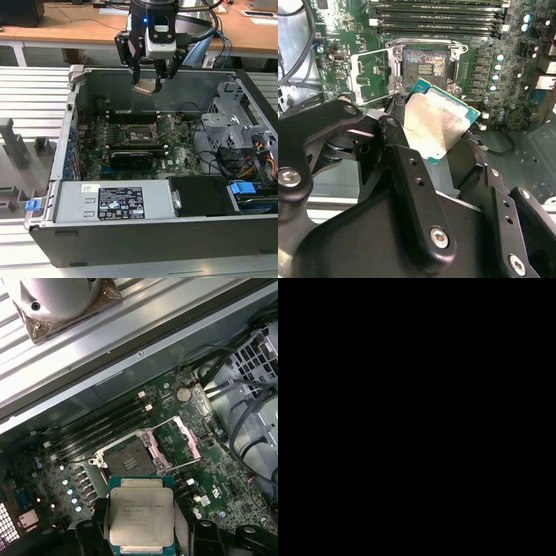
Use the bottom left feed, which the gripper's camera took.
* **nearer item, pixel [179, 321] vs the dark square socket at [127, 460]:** Pixel [179, 321]
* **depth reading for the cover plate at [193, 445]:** 0.28 m
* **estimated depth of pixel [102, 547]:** 0.09 m
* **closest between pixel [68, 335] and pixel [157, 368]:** Pixel [157, 368]
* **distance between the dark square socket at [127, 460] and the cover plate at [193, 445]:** 0.09 m
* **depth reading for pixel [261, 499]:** 0.33 m
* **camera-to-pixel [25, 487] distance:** 0.32 m
